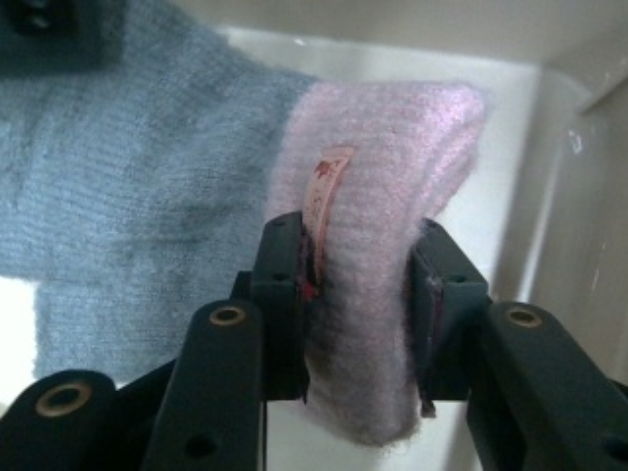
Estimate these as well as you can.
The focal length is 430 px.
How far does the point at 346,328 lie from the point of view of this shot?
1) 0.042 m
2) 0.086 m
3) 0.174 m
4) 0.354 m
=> 2)
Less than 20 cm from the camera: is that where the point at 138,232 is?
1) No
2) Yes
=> 2)
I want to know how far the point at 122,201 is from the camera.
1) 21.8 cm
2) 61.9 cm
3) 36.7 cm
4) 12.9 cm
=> 4)
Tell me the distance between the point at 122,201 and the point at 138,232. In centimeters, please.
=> 1.1 cm.
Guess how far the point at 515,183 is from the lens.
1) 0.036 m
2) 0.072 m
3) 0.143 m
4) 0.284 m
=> 3)
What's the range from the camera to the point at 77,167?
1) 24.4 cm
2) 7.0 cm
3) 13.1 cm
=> 3)
